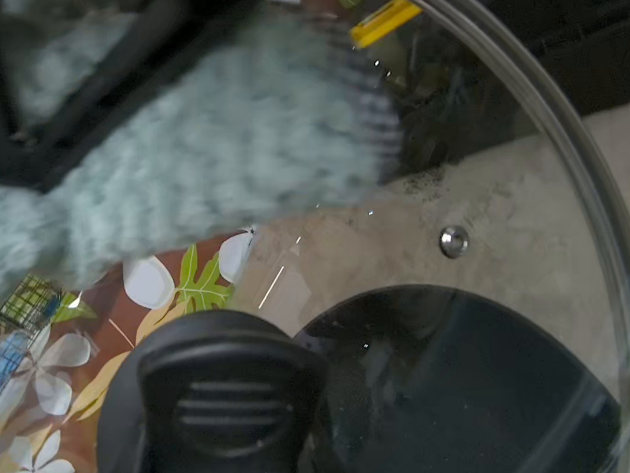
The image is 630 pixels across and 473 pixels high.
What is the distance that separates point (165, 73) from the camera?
72 millimetres

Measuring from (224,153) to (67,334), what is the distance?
1.957 ft

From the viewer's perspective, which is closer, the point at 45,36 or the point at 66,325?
the point at 45,36

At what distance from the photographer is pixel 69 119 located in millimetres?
75

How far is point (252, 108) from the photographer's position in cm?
7.3

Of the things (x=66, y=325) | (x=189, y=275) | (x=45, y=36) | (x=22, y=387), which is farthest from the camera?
(x=189, y=275)

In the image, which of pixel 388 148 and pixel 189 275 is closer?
pixel 388 148

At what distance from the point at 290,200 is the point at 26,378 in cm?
60.1

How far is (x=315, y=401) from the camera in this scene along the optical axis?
8.1cm

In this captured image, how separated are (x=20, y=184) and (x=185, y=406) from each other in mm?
58

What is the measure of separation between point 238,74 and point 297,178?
22mm

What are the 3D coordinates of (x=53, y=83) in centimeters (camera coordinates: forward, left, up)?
(7.2, 5.5, 3.0)

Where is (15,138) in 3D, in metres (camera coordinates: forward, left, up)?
(0.074, 0.065, 0.020)

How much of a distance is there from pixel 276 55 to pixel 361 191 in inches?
1.12

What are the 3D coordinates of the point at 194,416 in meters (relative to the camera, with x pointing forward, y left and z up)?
(0.074, 0.023, -0.032)

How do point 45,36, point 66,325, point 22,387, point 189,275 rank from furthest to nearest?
point 189,275, point 66,325, point 22,387, point 45,36

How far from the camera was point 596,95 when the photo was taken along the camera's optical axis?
45.3 cm

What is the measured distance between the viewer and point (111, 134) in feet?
0.261

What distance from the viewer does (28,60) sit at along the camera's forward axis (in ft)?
0.225

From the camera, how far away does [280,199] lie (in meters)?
0.076

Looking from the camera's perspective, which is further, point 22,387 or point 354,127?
point 22,387

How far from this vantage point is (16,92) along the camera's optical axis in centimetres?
7.0

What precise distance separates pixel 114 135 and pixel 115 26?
21 millimetres
